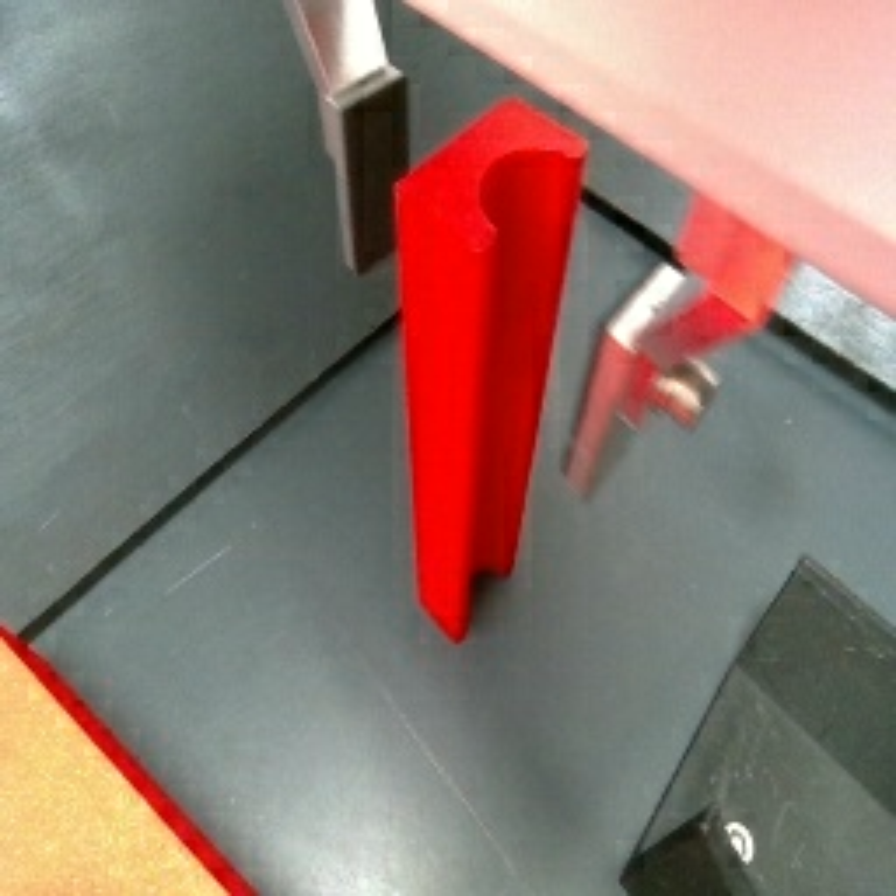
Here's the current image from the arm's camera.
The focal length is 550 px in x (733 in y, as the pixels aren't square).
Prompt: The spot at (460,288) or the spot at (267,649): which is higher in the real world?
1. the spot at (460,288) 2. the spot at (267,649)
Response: 1

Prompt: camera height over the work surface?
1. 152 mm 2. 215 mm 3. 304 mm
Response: 2

